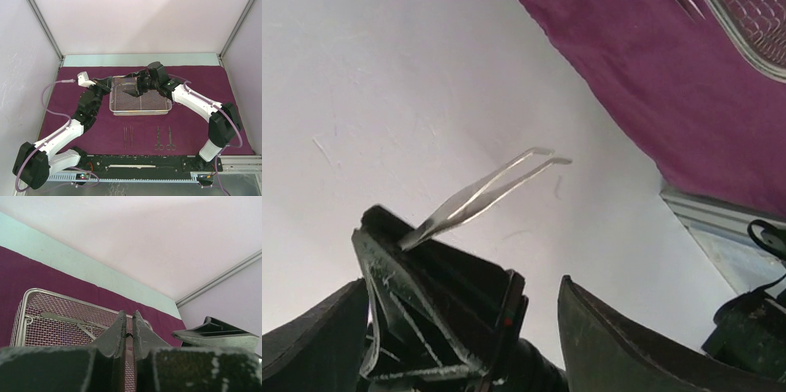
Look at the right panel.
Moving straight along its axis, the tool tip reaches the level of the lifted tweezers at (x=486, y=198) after 3 centimeters.
